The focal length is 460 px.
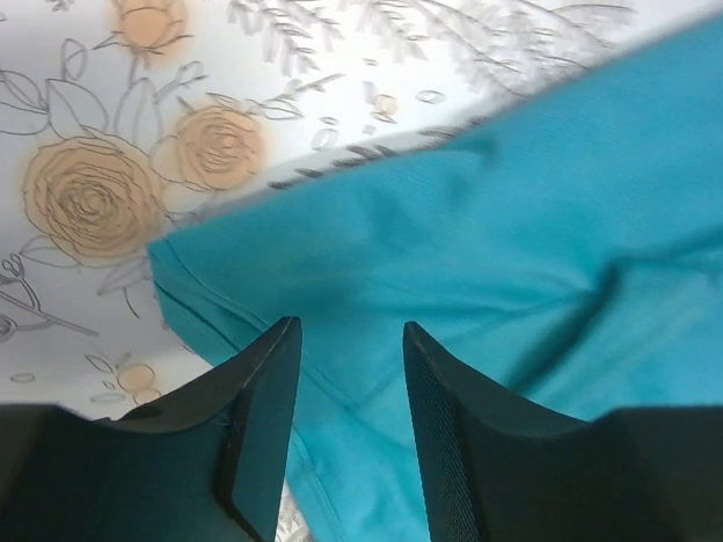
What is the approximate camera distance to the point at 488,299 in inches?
7.16

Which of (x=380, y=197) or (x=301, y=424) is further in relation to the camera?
(x=301, y=424)

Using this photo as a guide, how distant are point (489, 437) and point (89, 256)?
0.451ft

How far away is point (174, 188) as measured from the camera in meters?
0.143

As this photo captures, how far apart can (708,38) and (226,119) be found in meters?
0.182

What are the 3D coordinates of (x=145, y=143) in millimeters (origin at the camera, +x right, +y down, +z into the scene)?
(-65, -39, 136)

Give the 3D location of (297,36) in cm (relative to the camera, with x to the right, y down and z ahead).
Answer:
(-1.9, -7.1, 13.7)

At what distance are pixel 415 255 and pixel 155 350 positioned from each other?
99 millimetres

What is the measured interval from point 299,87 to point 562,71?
0.314 feet

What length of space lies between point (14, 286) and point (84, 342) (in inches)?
1.08

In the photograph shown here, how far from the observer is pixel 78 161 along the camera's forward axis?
0.132m

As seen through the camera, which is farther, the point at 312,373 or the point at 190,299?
the point at 312,373

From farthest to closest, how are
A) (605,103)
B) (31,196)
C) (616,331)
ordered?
(616,331)
(605,103)
(31,196)

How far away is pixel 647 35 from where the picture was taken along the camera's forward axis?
169 mm

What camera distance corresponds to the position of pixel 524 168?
0.529ft

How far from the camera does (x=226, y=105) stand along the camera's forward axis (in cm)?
13.8

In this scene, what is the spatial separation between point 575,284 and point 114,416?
18.8cm

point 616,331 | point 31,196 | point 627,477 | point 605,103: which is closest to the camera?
point 627,477

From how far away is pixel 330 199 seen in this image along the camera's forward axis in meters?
0.148

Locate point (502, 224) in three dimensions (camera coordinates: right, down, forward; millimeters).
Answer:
(51, -17, 167)

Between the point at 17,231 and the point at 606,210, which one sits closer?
the point at 17,231

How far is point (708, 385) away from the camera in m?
0.255

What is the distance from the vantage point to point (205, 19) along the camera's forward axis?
0.422 feet
